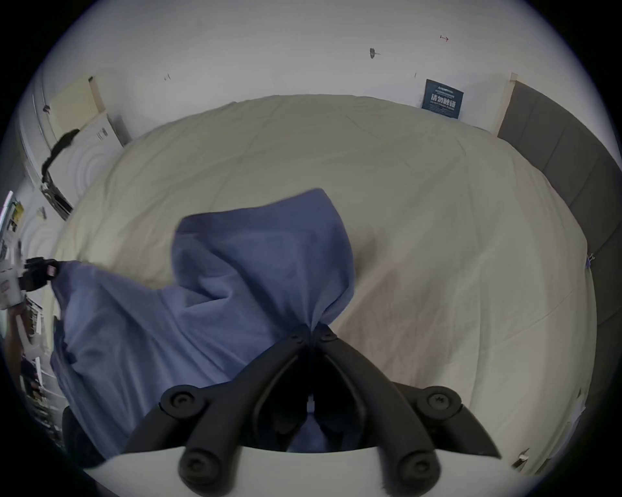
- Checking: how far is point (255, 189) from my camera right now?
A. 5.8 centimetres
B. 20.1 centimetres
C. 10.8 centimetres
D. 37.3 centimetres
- B.
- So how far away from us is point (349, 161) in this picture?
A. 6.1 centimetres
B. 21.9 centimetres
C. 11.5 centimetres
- B.
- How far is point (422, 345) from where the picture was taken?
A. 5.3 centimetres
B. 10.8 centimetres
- B.
